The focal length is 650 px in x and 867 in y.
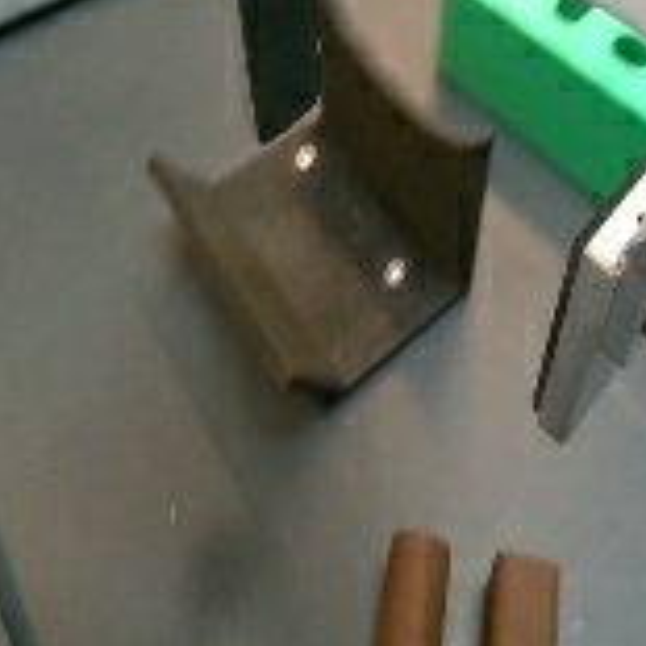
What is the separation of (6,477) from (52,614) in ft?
0.178

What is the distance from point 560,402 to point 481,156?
0.499 ft

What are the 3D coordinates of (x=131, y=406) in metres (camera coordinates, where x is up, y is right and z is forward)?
(-0.028, -0.085, 0.297)

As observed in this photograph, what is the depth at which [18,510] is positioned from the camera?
27.6cm

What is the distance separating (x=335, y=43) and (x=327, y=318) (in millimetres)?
105

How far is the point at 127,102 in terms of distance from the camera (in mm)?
394

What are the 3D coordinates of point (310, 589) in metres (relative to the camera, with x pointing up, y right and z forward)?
(-0.079, -0.005, 0.253)

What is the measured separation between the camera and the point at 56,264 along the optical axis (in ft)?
1.111

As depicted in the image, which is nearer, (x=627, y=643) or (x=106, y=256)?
(x=627, y=643)

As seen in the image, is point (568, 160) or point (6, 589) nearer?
point (6, 589)

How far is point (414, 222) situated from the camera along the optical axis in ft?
1.062

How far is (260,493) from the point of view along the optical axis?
0.897 feet

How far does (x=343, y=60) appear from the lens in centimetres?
32.6

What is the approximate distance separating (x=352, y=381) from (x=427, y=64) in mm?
184

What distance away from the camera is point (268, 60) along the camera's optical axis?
16.4 cm

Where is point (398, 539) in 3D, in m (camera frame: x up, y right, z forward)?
(-0.061, 0.028, 0.238)

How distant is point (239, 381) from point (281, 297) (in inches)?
1.38

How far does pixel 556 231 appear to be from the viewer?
0.332m

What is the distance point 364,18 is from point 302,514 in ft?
0.855

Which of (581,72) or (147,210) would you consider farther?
(147,210)

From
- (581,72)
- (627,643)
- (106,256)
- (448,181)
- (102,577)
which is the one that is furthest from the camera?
(106,256)

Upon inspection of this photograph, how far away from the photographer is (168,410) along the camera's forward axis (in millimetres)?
295

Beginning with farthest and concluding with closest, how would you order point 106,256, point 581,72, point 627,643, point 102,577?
point 106,256 → point 581,72 → point 102,577 → point 627,643
